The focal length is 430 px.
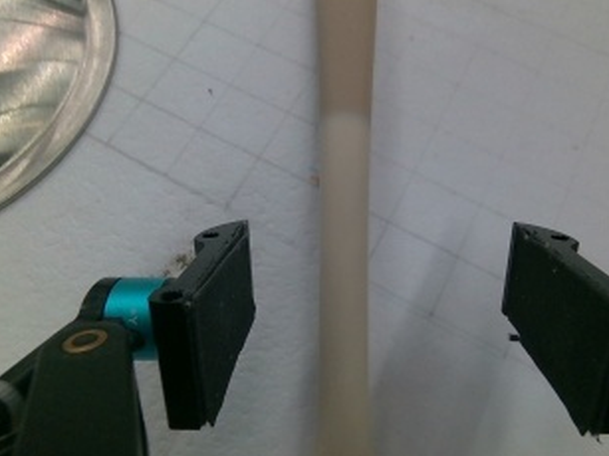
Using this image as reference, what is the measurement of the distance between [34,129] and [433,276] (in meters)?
0.139

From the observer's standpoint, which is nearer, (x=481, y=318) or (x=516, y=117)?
(x=481, y=318)

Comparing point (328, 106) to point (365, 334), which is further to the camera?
point (328, 106)

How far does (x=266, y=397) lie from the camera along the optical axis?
0.122 meters

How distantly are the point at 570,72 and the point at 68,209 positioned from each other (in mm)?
180

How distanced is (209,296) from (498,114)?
12.3cm

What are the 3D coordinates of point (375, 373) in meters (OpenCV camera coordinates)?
(0.021, 0.042, 0.122)

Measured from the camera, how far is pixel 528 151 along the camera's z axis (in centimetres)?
14.1

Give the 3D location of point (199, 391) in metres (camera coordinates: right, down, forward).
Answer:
(-0.016, 0.025, 0.066)

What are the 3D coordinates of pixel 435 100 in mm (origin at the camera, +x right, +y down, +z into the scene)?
(46, -45, 149)

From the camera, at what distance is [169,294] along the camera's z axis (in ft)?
0.223

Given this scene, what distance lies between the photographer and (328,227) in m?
0.136

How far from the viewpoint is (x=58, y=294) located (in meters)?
0.135

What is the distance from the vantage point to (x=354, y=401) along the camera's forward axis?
0.119 meters

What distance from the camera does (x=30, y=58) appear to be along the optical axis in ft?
0.514

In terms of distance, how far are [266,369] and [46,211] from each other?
0.087 metres

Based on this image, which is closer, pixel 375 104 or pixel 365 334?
pixel 365 334

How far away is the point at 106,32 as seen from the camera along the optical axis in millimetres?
162

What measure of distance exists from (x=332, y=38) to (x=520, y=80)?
7.0 centimetres

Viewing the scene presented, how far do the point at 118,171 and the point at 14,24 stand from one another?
0.224 ft

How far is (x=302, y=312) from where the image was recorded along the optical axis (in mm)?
129
